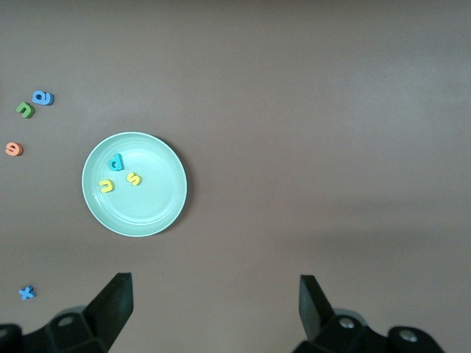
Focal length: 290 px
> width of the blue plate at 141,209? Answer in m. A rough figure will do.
0.20 metres.
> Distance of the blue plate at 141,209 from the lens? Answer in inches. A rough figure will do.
22 inches.
